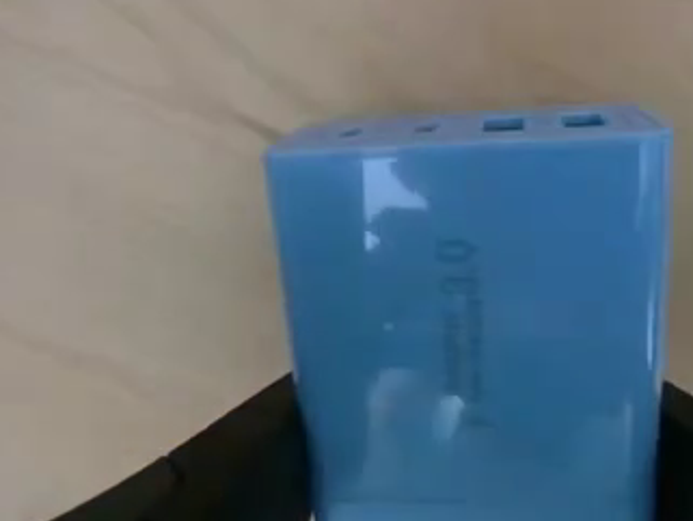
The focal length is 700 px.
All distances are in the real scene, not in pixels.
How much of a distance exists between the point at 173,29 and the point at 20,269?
0.052 meters

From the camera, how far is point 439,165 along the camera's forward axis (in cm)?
7.7

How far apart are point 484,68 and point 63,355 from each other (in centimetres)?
9.0

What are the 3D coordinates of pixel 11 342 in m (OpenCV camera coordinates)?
(-0.061, 0.015, 0.133)

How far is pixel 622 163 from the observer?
0.072m

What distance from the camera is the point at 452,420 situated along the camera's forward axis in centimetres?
8.6

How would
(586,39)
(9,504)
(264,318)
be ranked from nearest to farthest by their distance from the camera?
(586,39) → (264,318) → (9,504)

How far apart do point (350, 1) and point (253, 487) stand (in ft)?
0.222

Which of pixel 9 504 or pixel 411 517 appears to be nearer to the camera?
pixel 411 517

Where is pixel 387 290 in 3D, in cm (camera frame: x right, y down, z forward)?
(0.5, 0.4, 8.3)

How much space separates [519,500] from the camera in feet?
0.284

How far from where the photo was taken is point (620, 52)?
9.4 cm

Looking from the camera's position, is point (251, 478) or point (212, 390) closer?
point (251, 478)

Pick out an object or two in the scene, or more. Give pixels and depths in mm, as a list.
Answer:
- blue charger [467, 327]: 82 mm

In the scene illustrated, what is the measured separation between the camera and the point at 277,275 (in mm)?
116

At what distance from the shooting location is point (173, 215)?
11.8 centimetres

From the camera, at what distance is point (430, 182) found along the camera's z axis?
0.078m

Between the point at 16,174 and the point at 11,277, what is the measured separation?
19 mm
